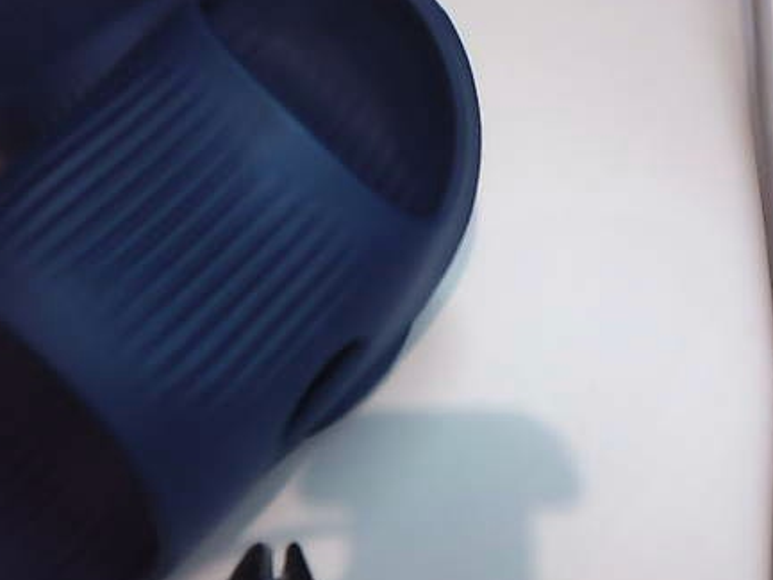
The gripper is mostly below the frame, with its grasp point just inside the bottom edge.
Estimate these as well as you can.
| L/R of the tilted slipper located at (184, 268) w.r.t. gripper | Left. |
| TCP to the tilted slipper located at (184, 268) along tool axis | 0.10 m. |
